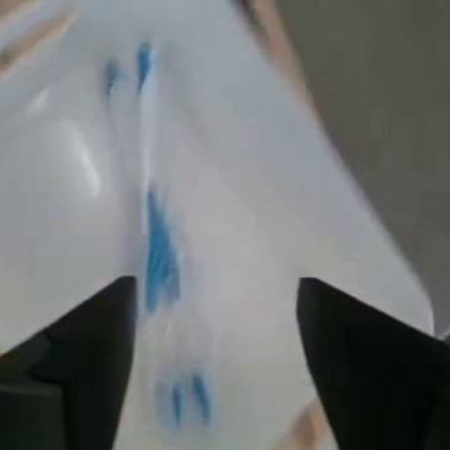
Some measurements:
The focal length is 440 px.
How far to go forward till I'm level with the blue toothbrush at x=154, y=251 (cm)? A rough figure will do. Looking down the gripper's axis, the fingertips are behind the blue toothbrush at x=154, y=251 by 10cm.
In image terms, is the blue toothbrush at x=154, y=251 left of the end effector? yes
